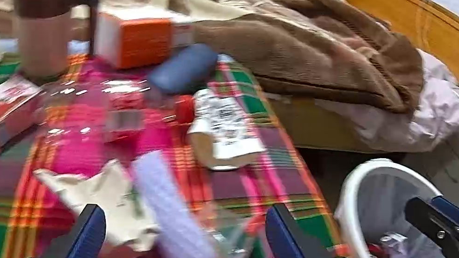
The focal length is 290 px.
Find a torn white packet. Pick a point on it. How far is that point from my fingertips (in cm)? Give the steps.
Where the fingertips would meet: pixel (187, 207), depth ≈ 13.1 cm
Torn white packet: pixel (228, 132), depth ≈ 29.8 cm
Forward = object depth - fingertip depth = 29.8 - 13.1 = 16.7 cm
Right of the fingertips ≈ 4.3 cm
Down from the fingertips ≈ -3.5 cm
Total distance = √(forward² + right² + down²) = √(16.7² + 4.3² + (-3.5)²) = 17.6 cm
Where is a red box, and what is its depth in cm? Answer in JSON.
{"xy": [4, 104], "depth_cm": 24.6}
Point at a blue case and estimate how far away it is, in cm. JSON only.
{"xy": [181, 72], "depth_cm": 36.5}
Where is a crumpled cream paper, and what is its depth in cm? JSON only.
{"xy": [98, 196], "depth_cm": 20.7}
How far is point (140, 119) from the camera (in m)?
0.257
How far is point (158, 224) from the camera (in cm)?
18.8
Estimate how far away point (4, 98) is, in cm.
25.2
